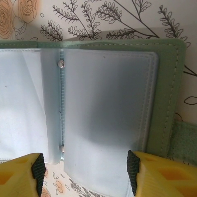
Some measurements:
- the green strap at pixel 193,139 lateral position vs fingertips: right 5.5 cm
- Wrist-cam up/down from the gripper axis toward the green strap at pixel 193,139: up
